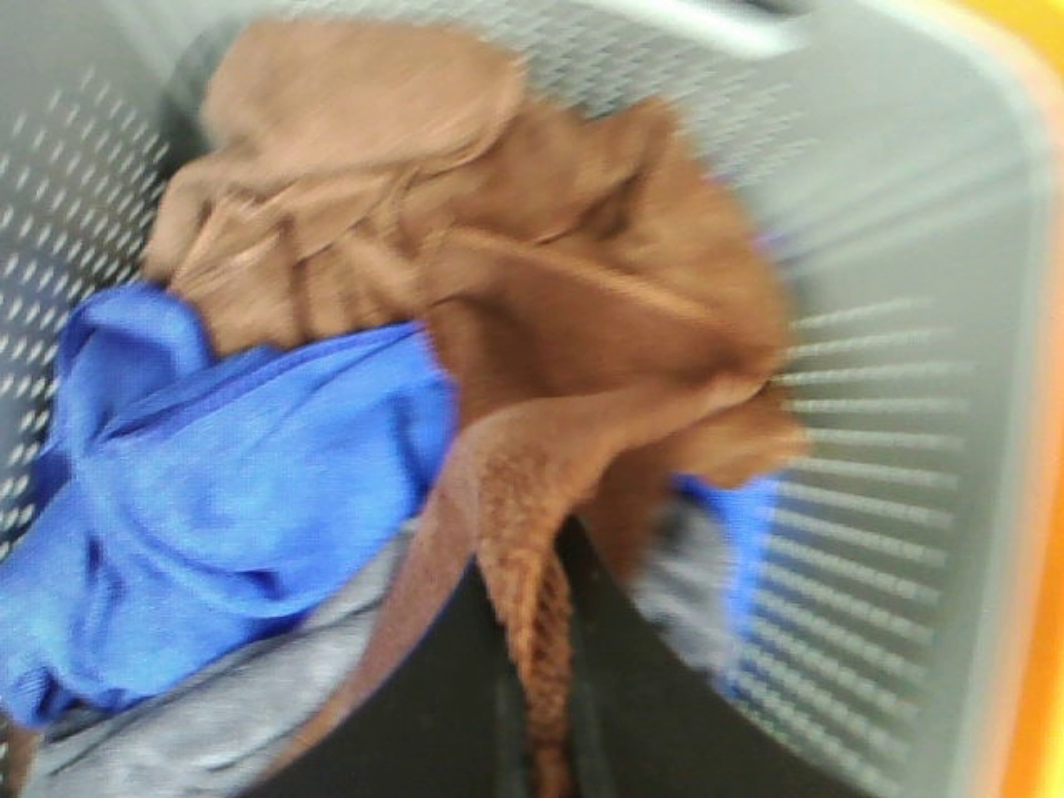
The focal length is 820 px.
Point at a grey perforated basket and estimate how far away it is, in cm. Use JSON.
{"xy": [898, 418], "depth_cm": 23.9}
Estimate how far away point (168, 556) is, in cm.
25.2
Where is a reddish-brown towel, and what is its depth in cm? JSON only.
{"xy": [501, 318], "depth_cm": 27.2}
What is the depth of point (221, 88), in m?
0.256
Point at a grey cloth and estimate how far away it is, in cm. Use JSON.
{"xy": [218, 724], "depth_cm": 24.4}
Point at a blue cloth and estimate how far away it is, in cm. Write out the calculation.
Position in the image: (218, 482)
Opposite edges: (39, 499), (379, 550)
Apparent size = √((379 − 39)² + (550 − 499)²) = 344 px
Actual size ≈ 10.5 cm
Distance = focal length × actual size ÷ apparent size = 820 × 10.5 ÷ 344 = 25.0 cm
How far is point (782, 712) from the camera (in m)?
0.270
